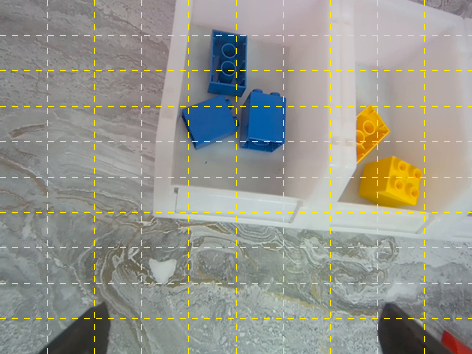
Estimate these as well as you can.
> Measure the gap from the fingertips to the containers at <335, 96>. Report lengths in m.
0.153 m
